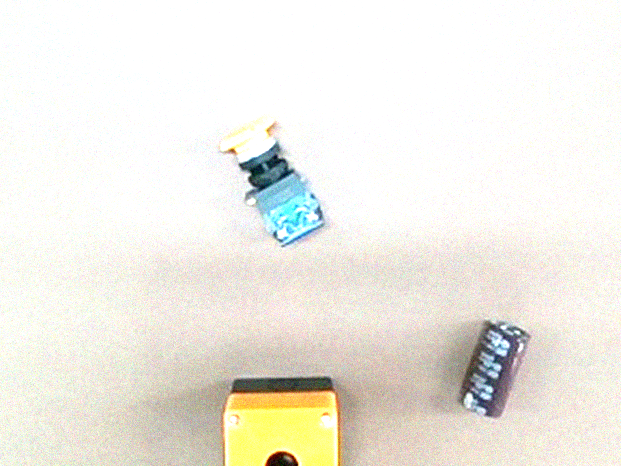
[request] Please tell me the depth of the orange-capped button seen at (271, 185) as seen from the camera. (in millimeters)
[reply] 543
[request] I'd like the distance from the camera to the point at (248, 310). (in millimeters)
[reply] 583
